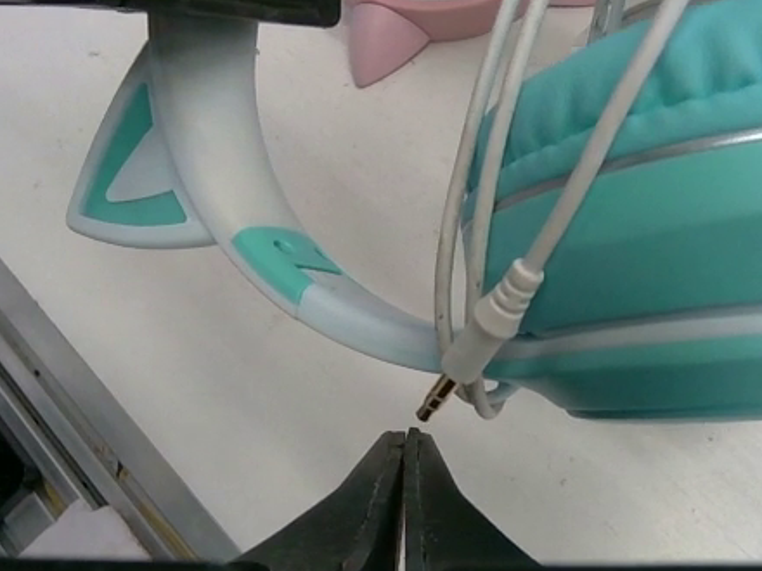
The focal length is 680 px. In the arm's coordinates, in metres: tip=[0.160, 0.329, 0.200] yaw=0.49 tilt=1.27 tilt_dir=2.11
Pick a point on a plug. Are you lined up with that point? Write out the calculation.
Plug: at (477, 341)
Going straight down, the gripper lands at: (483, 552)
Gap right in the picture ≈ 0.021 m
Gap up in the picture ≈ 0.003 m
Picture right, in the arm's axes = (cos(yaw), sin(yaw)) = (cos(0.49), sin(0.49)) = (0.882, 0.471)
Picture up, in the arm's axes = (-sin(yaw), cos(yaw)) = (-0.471, 0.882)
Move = gap right · picture right + gap up · picture up = 0.021 · (0.882, 0.471) + 0.003 · (-0.471, 0.882) = (0.017, 0.013) m
New position = tip + move = (0.160, 0.329) + (0.017, 0.013) = (0.177, 0.342) m
Distance to move = √(0.017² + 0.013²) = 0.021 m
Lined up (within 0.02 m)? 0.021 ≥ 0.02, so no
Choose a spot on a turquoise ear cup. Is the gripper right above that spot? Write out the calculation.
Turquoise ear cup: at (745, 210)
Going straight down, the gripper lands at: (483, 552)
Gap right in the picture ≈ 0.056 m
Gap up in the picture ≈ 0.010 m
Picture right, in the arm's axes = (cos(yaw), sin(yaw)) = (cos(0.49), sin(0.49)) = (0.882, 0.471)
Picture up, in the arm's axes = (-sin(yaw), cos(yaw)) = (-0.471, 0.882)
Move = gap right · picture right + gap up · picture up = 0.056 · (0.882, 0.471) + 0.010 · (-0.471, 0.882) = (0.045, 0.035) m
New position = tip + move = (0.160, 0.329) + (0.045, 0.035) = (0.205, 0.364) m
Distance to move = √(0.045² + 0.035²) = 0.057 m
Lined up (within 0.02 m)? 0.057 ≥ 0.02, so no
